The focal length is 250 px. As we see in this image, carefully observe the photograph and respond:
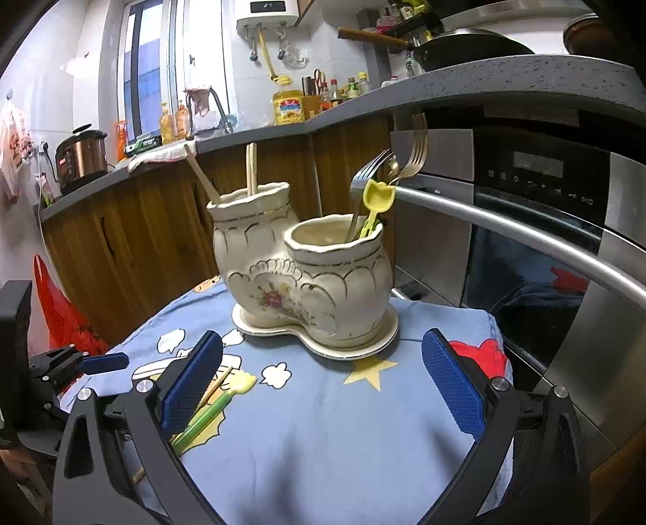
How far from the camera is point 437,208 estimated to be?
308 millimetres

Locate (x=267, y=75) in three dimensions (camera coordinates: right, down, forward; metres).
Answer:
(-0.297, -1.071, 1.079)

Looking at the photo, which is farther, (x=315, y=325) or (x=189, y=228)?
(x=189, y=228)

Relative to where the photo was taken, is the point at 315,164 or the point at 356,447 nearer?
the point at 356,447

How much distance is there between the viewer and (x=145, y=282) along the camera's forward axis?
2.588 ft

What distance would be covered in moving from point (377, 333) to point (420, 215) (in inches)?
10.90

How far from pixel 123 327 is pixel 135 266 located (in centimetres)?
31.1

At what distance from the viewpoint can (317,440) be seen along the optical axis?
152mm

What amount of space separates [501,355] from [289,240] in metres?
0.228

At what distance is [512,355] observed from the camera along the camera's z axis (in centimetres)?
27.2

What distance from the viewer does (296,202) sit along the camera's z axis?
2.944 feet

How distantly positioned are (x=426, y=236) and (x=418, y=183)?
0.096 meters

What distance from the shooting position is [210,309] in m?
0.317

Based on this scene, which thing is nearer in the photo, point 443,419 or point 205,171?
point 443,419

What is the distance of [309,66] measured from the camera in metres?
1.123

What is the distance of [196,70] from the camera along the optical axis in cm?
104.6

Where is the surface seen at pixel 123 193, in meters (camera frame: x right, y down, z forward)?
(-0.692, -0.251, 0.644)

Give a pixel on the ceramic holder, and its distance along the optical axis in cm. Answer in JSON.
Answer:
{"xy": [307, 274], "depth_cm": 18.2}
